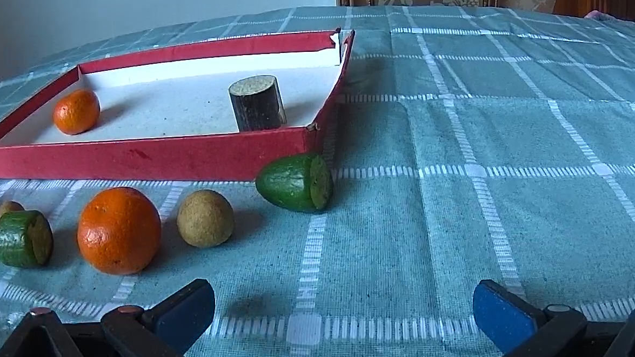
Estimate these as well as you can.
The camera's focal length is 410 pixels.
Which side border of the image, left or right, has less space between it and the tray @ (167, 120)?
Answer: left
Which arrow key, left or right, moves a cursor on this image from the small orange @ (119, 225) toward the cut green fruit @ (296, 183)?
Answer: right
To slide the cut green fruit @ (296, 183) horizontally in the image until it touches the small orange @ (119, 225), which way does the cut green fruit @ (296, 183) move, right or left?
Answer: left
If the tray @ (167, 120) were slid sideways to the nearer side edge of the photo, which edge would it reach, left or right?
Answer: left
